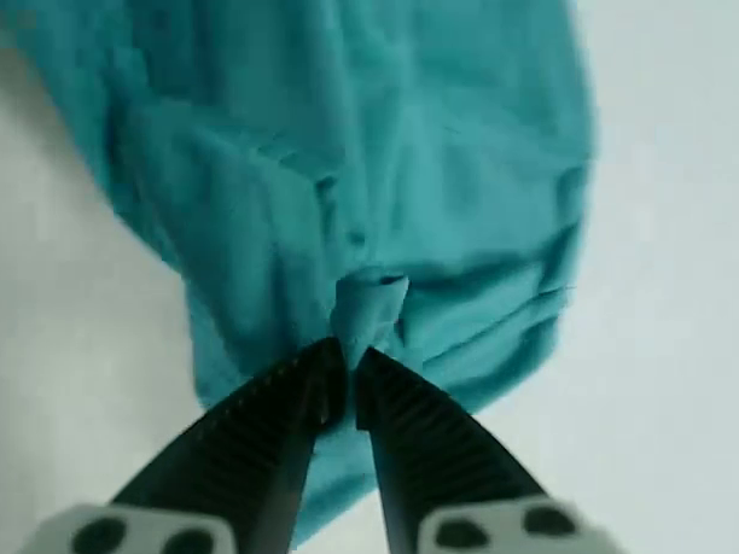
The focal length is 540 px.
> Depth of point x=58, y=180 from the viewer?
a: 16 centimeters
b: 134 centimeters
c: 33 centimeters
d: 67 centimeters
a
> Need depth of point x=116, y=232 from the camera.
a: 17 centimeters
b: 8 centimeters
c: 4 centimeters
a
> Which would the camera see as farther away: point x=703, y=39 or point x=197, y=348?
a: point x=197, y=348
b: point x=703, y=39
b
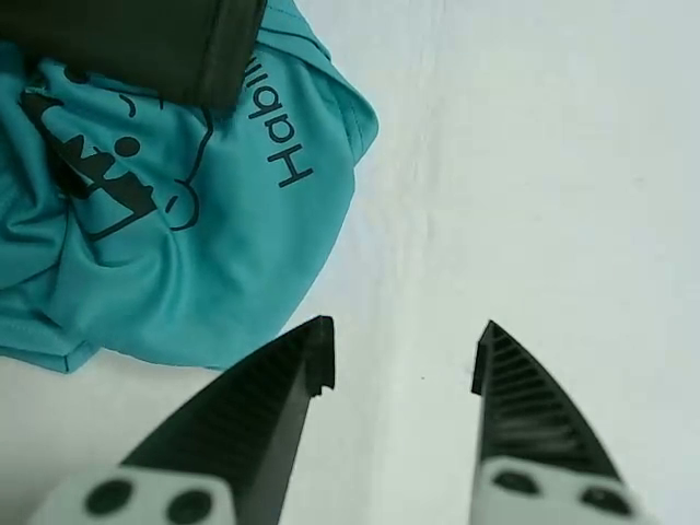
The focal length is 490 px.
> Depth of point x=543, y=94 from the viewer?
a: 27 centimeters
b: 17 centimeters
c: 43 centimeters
a
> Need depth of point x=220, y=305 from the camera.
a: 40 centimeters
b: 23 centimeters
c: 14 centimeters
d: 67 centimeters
b
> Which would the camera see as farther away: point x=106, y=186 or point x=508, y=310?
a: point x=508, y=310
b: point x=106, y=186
a
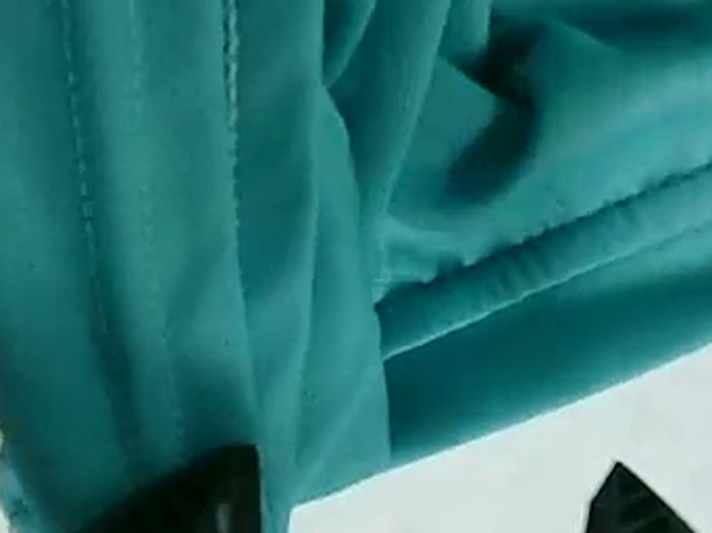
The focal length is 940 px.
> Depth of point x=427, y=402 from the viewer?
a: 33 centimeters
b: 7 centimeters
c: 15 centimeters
c
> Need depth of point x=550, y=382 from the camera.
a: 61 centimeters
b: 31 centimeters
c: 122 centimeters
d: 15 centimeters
d
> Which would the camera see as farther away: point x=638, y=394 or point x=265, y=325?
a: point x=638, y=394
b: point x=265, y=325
a
